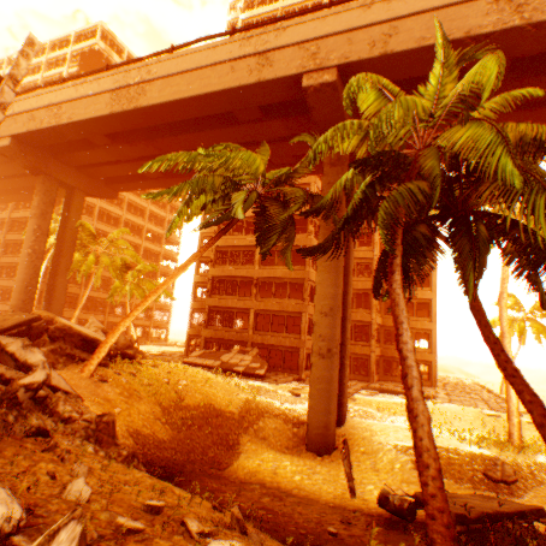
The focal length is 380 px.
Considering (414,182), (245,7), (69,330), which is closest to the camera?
(414,182)

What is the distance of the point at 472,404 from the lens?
29.7 metres

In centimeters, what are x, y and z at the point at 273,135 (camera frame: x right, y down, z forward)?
(-5, -887, 2433)

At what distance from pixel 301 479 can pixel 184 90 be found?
1988 cm

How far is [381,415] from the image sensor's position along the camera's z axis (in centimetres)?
2371

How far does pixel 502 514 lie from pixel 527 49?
55.9 ft

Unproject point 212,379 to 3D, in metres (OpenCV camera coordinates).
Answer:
(-3.50, 5.92, 21.69)

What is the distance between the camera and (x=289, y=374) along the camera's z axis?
109ft

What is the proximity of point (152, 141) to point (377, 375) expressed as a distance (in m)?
30.1

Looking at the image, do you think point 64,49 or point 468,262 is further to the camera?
point 64,49

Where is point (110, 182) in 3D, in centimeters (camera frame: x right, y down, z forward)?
(-1571, -875, 3510)

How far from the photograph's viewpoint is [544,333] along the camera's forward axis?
4033 centimetres

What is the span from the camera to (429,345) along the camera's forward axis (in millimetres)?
39750

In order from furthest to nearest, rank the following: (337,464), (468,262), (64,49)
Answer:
(64,49), (337,464), (468,262)

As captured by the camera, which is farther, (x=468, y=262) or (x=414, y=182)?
(x=414, y=182)

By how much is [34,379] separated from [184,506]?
16.4ft

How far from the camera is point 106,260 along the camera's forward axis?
3212 cm

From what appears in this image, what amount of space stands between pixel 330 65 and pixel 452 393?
2895cm

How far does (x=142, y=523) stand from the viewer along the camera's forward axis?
16.9 feet

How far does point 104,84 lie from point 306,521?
25.1m

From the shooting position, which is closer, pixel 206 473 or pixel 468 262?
pixel 468 262

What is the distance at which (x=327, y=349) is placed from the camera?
63.3ft

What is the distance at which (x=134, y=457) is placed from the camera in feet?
30.6
